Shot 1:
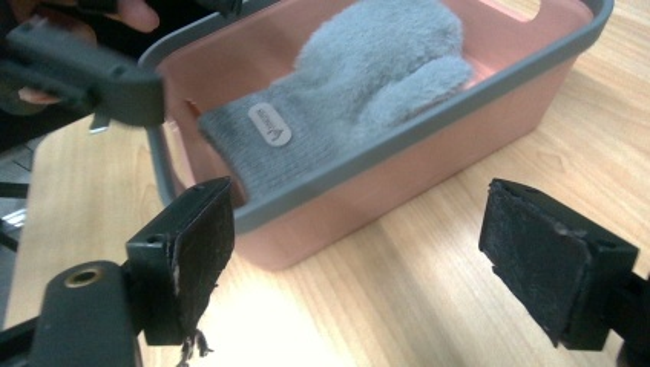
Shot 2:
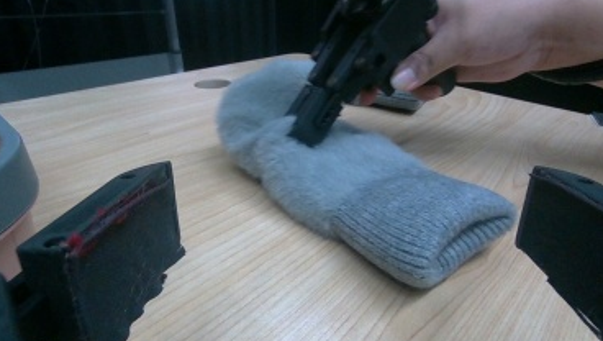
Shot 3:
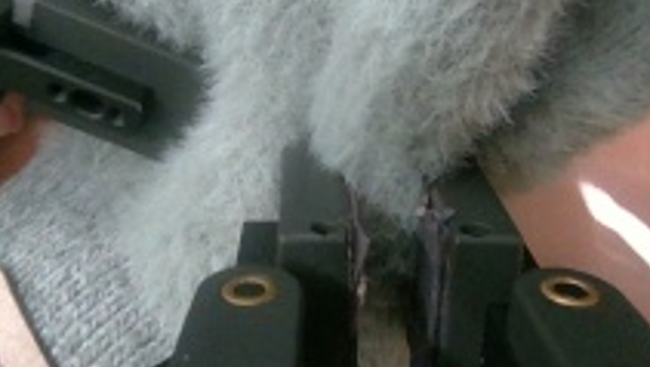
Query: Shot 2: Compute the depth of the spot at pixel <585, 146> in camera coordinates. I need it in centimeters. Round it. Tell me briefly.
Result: The camera is 32 cm from the spot at pixel <585, 146>.
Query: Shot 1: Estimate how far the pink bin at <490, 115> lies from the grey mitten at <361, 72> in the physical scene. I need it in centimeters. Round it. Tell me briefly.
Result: The distance is about 9 cm.
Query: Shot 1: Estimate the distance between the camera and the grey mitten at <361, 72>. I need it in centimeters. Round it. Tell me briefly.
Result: Maybe 22 cm.
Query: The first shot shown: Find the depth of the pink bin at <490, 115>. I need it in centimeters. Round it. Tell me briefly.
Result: Depth: 19 cm.
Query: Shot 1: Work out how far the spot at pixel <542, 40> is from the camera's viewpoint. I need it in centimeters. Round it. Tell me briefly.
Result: Roughly 23 cm from the viewpoint.
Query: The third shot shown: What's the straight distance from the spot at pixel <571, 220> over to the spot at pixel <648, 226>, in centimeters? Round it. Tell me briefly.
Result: It's about 2 cm.
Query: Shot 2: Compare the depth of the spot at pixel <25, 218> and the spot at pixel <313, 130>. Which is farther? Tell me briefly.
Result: It's the spot at pixel <313, 130>.
